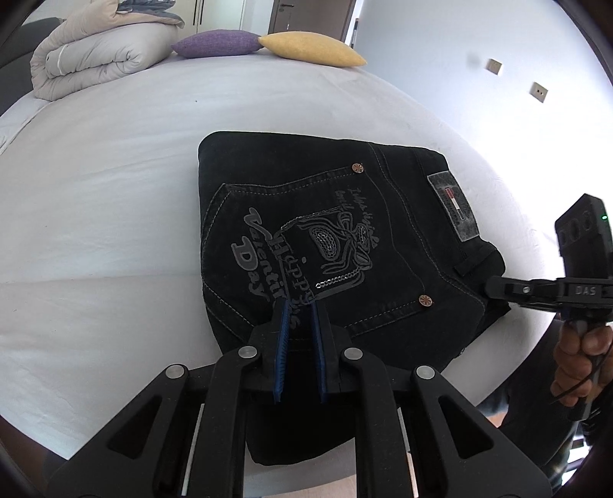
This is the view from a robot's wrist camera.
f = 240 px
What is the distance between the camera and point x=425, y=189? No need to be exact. 0.22 m
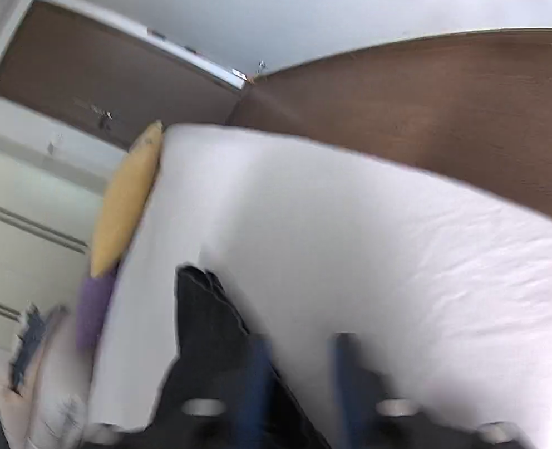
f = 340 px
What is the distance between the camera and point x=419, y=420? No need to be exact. 0.07 m
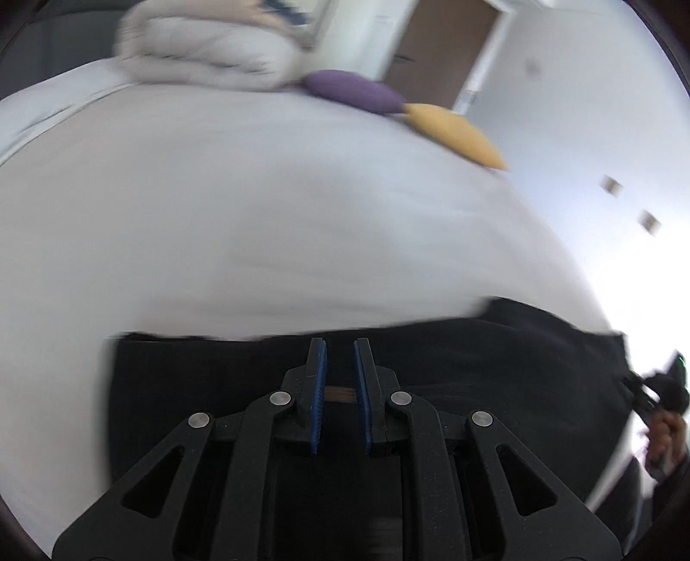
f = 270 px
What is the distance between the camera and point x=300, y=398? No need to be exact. 0.08 m
